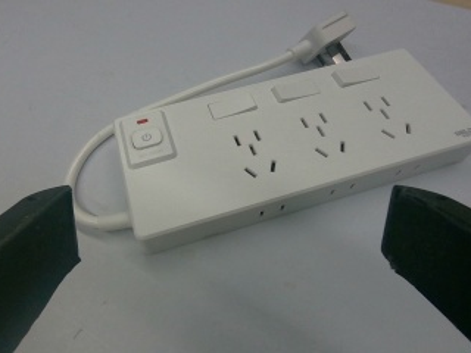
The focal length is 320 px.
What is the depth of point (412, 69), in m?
0.216
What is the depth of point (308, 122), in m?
0.197
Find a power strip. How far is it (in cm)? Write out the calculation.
Pixel: (252, 152)
Edges: (127, 188), (449, 96)
Span in the image = √((449 - 127)² + (188 - 96)²) = 335 px
Physical span ≈ 20.9 cm
Depth = focal length · physical span / span in the image = 320 · 20.9 / 335 = 20.0 cm
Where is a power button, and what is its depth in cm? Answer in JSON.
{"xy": [144, 137], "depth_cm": 19.4}
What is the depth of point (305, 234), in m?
0.186
